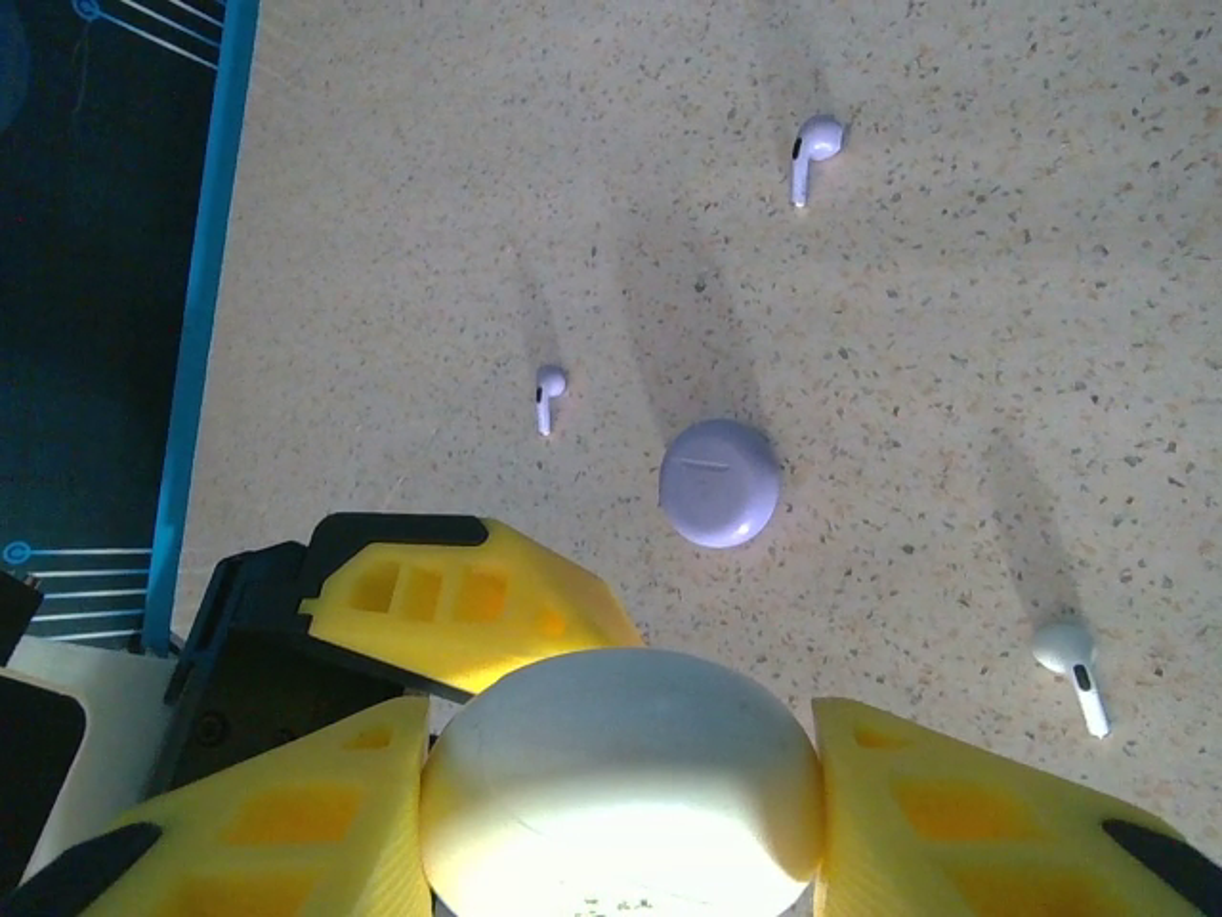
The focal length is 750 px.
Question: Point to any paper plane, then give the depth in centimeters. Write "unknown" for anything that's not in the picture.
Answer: unknown

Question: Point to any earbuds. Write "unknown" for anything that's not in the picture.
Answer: (818, 153)

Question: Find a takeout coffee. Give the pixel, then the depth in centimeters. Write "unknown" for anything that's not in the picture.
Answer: unknown

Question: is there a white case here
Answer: Yes

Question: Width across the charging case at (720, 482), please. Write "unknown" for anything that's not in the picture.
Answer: 4.8 cm

